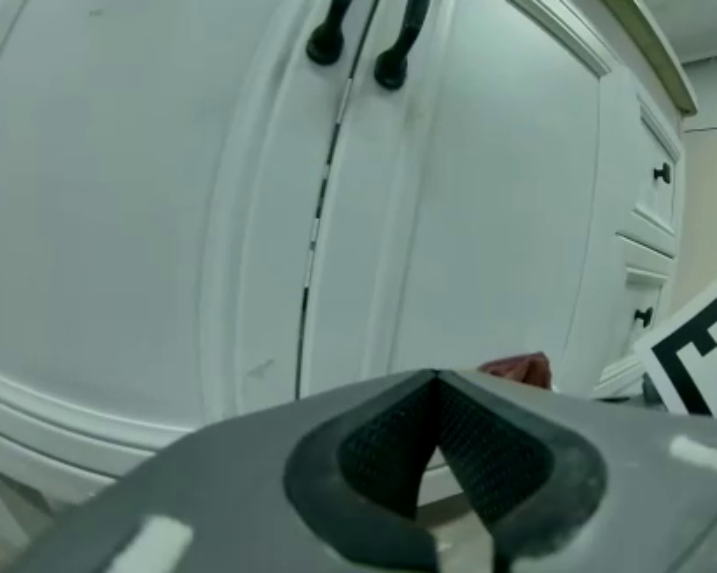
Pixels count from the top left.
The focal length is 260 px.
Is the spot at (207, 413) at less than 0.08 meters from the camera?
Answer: Nope
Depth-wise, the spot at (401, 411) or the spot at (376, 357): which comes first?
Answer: The spot at (401, 411)
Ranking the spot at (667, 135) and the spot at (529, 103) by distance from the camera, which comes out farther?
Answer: The spot at (667, 135)
